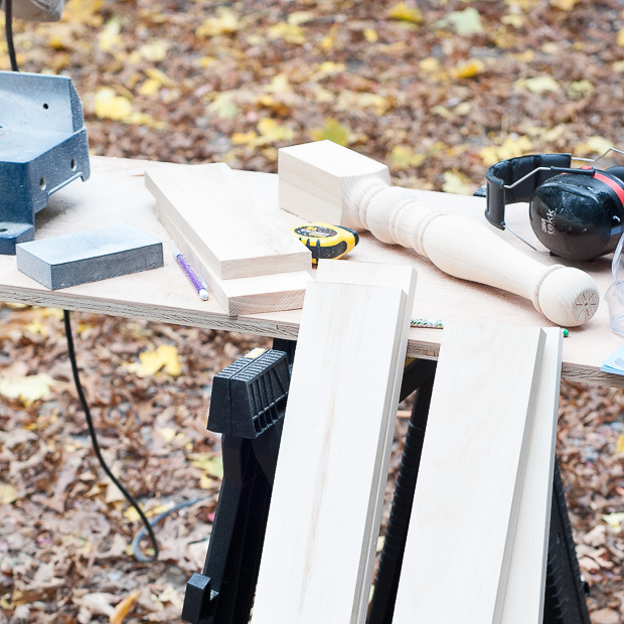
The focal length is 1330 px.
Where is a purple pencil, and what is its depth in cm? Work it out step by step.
Pixel: (191, 275)
Endpoints: (174, 250), (206, 298)
Size in pixels = √((206 - 174)² + (298 - 250)²) = 58 px
True size ≈ 6.1 cm
Distance = focal length × true size / size in pixels = 1330 × 6.1 / 58 = 139.9 cm
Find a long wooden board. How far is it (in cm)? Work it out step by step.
Pixel: (535, 496)
Endpoints: (521, 623), (554, 327)
Size in pixels = √((554 - 521)² + (623 - 327)²) = 298 px
True size ≈ 28.4 cm
Distance = focal length × true size / size in pixels = 1330 × 28.4 / 298 = 126.8 cm
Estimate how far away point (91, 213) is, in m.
1.589
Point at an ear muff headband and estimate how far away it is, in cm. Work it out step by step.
Pixel: (515, 174)
Endpoints: (485, 209), (571, 154)
Size in pixels = √((571 - 485)² + (209 - 154)²) = 102 px
True size ≈ 12.0 cm
Distance = focal length × true size / size in pixels = 1330 × 12.0 / 102 = 156.5 cm
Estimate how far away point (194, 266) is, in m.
1.439
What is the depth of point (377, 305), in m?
1.305
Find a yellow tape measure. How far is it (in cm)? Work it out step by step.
Pixel: (326, 240)
Endpoints: (293, 230), (357, 243)
Size in pixels = √((357 - 293)² + (243 - 230)²) = 65 px
True size ≈ 7.2 cm
Distance = focal length × true size / size in pixels = 1330 × 7.2 / 65 = 147.3 cm
